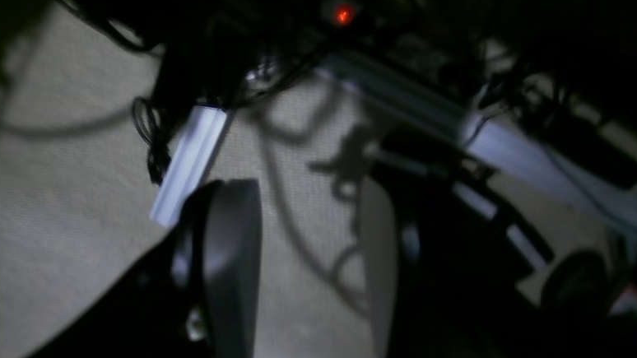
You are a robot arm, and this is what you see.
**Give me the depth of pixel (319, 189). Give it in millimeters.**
roughly 247 millimeters

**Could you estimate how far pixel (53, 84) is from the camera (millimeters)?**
roughly 225 millimeters

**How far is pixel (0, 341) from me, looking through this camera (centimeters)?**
roughly 25.9 centimeters

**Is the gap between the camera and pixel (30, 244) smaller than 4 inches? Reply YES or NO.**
NO

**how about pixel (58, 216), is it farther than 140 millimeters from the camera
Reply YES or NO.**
YES

